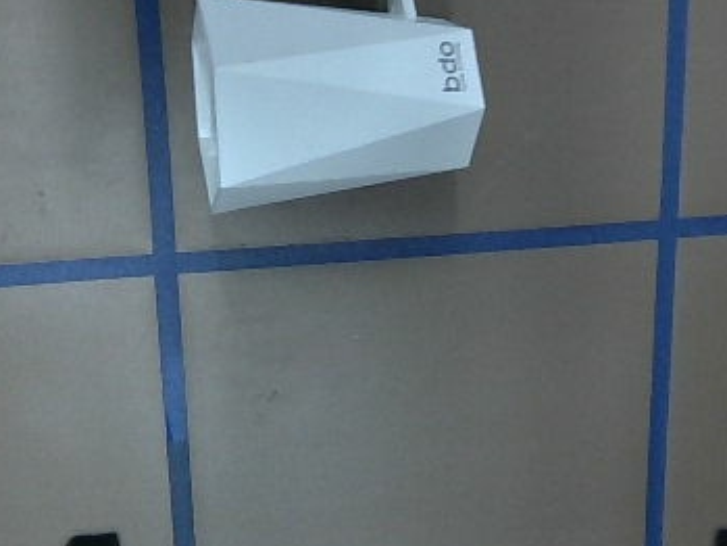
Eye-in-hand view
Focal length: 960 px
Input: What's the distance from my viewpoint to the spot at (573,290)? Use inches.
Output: ~18.5 inches
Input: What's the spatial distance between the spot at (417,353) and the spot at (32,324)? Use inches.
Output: ~6.9 inches
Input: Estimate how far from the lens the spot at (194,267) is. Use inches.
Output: ~16.9 inches
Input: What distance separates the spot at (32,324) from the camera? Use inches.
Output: ~16.7 inches
